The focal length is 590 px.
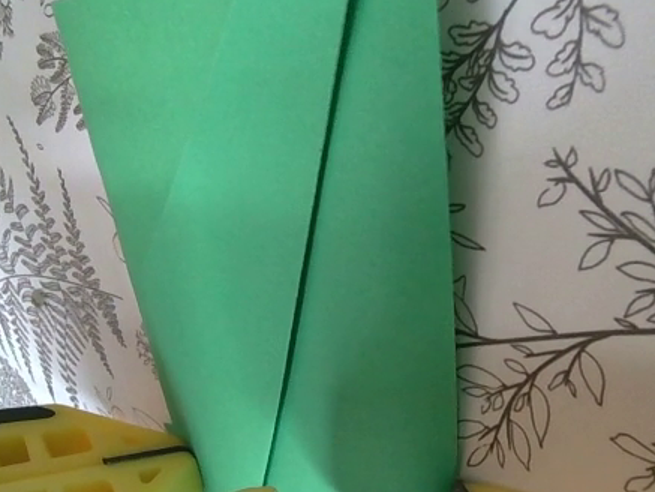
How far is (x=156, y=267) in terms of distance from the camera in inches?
4.87

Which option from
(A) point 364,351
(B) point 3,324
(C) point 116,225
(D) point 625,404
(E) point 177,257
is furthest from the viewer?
(B) point 3,324

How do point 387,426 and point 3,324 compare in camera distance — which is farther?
point 3,324

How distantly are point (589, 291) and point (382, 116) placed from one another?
0.108ft

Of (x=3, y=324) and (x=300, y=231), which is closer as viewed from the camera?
(x=300, y=231)

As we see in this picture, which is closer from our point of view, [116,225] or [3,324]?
[116,225]

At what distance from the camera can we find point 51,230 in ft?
0.572

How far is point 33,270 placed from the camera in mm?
195

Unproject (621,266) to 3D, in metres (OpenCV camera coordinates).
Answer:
(0.032, 0.002, 0.062)

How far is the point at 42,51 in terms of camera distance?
0.143 meters

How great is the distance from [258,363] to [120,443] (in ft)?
0.195

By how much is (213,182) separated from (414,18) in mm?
46

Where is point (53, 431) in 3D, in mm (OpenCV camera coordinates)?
(-67, 45, 143)

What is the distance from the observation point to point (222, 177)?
0.098 metres

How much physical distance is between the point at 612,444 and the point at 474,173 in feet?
0.124

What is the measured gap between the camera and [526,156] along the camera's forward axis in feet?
0.219

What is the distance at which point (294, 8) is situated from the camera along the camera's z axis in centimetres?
7.8

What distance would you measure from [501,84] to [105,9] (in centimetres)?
8.0

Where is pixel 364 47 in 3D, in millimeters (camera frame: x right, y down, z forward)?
(5, -24, 73)

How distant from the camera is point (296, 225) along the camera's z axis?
90 millimetres

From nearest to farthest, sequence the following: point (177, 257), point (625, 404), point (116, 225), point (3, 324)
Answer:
point (625, 404)
point (177, 257)
point (116, 225)
point (3, 324)

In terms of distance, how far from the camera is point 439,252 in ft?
0.248
